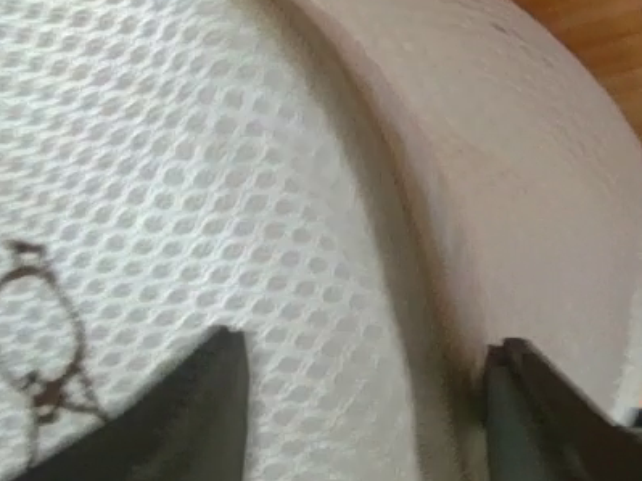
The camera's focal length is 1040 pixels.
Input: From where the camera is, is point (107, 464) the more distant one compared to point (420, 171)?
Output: no
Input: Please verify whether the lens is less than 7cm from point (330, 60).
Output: no
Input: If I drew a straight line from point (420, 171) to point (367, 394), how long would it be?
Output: 3.3cm
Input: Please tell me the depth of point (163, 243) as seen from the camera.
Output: 15.9cm
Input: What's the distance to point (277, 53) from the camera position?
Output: 14.3cm
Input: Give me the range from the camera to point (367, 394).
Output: 14.9cm
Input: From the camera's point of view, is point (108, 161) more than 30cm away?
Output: no
